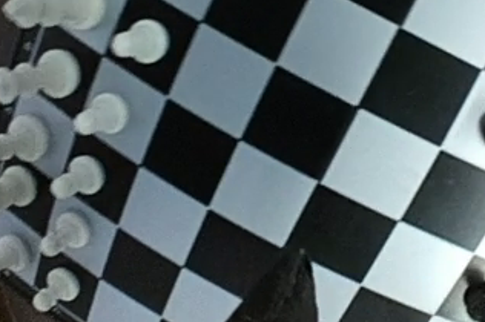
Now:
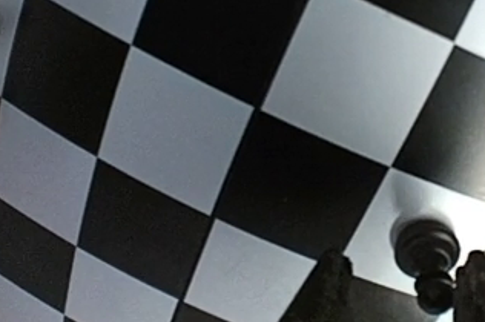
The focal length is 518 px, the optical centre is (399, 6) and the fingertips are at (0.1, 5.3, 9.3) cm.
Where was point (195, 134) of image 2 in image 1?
[354, 45]
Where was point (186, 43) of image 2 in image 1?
out of view
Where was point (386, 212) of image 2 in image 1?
[477, 103]
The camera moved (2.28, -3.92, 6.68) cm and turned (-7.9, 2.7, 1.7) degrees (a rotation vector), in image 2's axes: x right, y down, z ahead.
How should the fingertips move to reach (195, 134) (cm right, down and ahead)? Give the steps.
In image 1: (354, 45)
Lens distortion: large, but it has little effect on this depth
Without the rotation = (354, 45) rotated by (7.9, -2.7, -1.7) degrees = (329, -25)
Disparity in y = -25 - 134 = -159 px
Pixels from centre = -25 - 6 = -31 px
Depth = (focal length * move down - pixels from centre * move ahead) / disparity = (518 * (-3.92) - (-31) * 6.68) / (-159) = (-2030.56 - (-207.08)) / (-159) = -1823.48 / (-159) = 11.5 cm
Right of the camera ~ -4.8 cm
Down from the camera ~ 3.0 cm
From the fingertips = (right, down, depth) - fingertips = (-4.8, 3.0, 11.5) - (0.1, 5.3, 9.3) = (-4.9, -2.3, 2.2) cm
If I closed now, would that point be between the fingertips? no
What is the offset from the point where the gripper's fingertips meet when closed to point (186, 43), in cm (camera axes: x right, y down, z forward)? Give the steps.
In image 1: out of view, so can't triangulate
Depth ~ 10.6 cm
Right of the camera ~ -4.6 cm
Down from the camera ~ 0.8 cm
From the fingertips = (right, down, depth) - fingertips = (-4.6, 0.8, 10.6) - (0.1, 5.3, 9.3) = (-4.7, -4.5, 1.3) cm
If I closed now, would that point be between the fingertips? no
